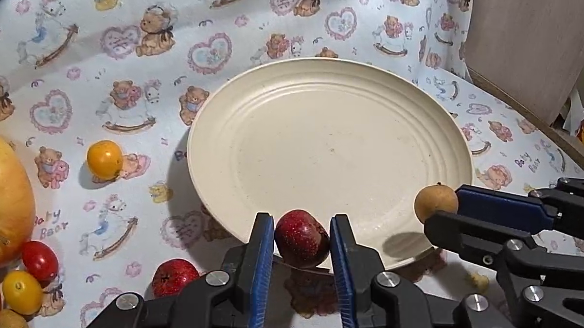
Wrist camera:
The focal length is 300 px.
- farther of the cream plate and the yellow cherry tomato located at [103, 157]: The cream plate
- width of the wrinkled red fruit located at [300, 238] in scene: 25 mm
